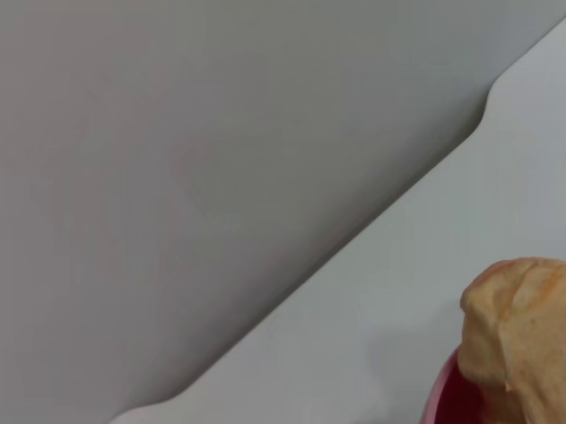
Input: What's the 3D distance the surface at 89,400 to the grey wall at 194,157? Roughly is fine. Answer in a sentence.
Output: The actual distance between the surface at 89,400 and the grey wall at 194,157 is close to 198 millimeters.
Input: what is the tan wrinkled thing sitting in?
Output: a reddish-pink container
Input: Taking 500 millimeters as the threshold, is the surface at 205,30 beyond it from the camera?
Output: nope
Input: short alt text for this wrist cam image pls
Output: Tan item in a pink container at frame edge
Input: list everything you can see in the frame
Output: A grey panel, a white surface, and a tan wrinkled item in a reddish-pink container.
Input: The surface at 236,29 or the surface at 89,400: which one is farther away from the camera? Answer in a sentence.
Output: Of the surface at 236,29 and the surface at 89,400, the more remote from the camera is the surface at 89,400.
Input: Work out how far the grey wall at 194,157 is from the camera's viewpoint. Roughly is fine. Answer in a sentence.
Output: Along the camera's viewing axis, the grey wall at 194,157 is 329 millimeters out.
